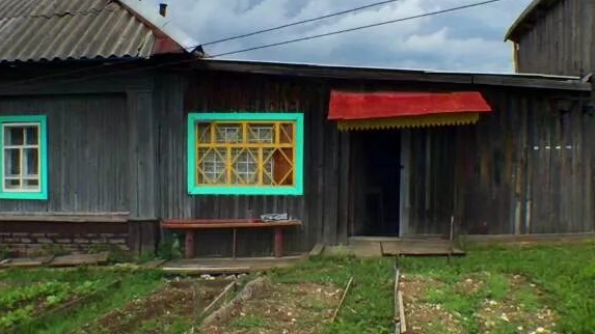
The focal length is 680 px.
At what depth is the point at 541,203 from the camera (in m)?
11.5

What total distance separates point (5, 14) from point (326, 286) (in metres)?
8.66

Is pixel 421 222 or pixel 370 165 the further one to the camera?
pixel 370 165

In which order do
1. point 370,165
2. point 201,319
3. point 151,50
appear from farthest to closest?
point 370,165 → point 151,50 → point 201,319

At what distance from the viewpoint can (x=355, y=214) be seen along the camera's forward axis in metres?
11.7

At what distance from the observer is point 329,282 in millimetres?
9386

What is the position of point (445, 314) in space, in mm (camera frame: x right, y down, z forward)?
(1569, 1546, 7283)

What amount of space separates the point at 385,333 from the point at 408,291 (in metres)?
1.61

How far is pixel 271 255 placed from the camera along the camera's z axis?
38.4ft

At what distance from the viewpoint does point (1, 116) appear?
1232cm

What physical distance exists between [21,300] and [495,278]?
617 cm

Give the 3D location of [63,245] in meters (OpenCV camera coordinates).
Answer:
(-4.08, 1.35, 12.04)

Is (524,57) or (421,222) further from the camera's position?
(524,57)

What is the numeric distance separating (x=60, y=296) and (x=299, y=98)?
4876 millimetres

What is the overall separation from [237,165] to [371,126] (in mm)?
2581

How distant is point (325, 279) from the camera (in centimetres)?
954

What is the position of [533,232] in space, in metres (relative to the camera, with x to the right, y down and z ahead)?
(3.97, 1.09, 11.50)

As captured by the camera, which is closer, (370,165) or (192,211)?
(192,211)

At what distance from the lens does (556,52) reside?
13568 mm

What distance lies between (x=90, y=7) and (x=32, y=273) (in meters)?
5.09

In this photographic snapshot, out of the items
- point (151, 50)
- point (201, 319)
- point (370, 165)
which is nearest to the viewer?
point (201, 319)

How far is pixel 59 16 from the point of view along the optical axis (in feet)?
41.7

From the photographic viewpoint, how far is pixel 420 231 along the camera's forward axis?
11.5m
